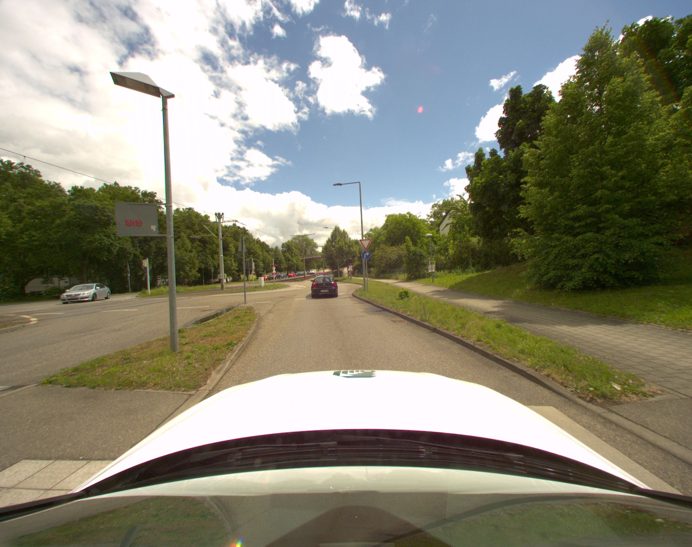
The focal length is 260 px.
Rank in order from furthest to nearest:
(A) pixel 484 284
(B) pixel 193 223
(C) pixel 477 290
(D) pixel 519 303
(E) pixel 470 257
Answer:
(B) pixel 193 223, (E) pixel 470 257, (A) pixel 484 284, (C) pixel 477 290, (D) pixel 519 303

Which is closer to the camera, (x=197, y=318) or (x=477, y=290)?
(x=197, y=318)

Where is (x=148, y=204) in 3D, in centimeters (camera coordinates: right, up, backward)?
(-362, 119, -463)

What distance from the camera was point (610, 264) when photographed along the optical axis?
25.8ft

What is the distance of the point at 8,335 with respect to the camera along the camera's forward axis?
7.45m

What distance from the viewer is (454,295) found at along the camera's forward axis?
1286cm

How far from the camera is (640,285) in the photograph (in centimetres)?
787

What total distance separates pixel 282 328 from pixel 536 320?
6.74m

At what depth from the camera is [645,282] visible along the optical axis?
8171mm

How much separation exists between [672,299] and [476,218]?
11.0 m

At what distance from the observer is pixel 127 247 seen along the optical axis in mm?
34493

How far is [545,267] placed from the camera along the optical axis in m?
9.64

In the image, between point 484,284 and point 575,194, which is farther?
point 484,284

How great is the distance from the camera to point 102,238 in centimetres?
3044

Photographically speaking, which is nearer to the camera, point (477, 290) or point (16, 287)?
point (477, 290)

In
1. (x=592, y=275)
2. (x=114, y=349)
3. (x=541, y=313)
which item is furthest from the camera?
(x=592, y=275)

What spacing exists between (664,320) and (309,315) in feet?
30.9

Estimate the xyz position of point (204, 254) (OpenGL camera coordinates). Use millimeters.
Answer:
(-28856, 3462, -51034)

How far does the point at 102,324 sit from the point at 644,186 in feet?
59.8

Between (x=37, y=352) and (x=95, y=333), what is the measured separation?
6.31 feet

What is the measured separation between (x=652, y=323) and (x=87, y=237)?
4464 cm

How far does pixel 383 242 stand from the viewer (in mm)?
42943

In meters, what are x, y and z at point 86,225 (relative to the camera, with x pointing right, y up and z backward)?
(-30.17, 5.24, -29.57)
